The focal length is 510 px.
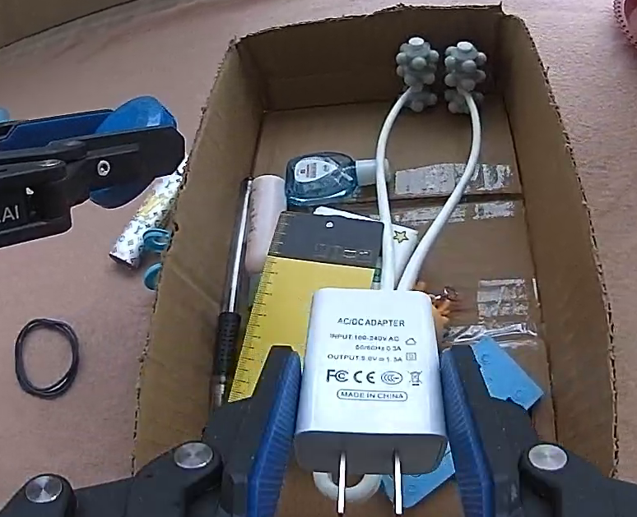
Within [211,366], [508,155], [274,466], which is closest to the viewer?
[274,466]

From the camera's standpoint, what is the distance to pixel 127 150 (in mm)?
156

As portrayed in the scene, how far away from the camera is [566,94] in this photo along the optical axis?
0.938 ft

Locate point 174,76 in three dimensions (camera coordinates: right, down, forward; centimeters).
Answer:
(-11.9, -14.5, 38.1)

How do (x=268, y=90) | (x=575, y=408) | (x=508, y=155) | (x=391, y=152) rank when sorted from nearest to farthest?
(x=575, y=408) → (x=508, y=155) → (x=391, y=152) → (x=268, y=90)

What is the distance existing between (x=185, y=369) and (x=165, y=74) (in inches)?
10.69

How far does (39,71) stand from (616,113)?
20.88 inches

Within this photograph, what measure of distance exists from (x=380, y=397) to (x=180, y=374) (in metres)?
0.124

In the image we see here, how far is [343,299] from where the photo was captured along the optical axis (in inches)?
5.01

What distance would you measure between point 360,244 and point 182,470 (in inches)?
6.21

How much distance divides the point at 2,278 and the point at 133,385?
157mm

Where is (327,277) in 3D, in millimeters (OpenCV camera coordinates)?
(4, 8, 219)

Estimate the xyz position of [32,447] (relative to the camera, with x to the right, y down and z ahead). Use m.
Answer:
(-0.171, 0.113, 0.253)

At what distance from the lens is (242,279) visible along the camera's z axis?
10.26 inches

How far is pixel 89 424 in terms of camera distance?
0.829 ft

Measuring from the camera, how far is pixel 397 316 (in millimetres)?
123

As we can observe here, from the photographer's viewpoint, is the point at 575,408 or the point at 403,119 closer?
the point at 575,408

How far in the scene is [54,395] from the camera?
0.266m

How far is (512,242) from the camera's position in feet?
0.799

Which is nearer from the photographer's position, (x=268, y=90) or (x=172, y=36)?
(x=268, y=90)

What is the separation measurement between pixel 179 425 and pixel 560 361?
16.3 cm

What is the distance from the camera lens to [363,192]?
276 millimetres
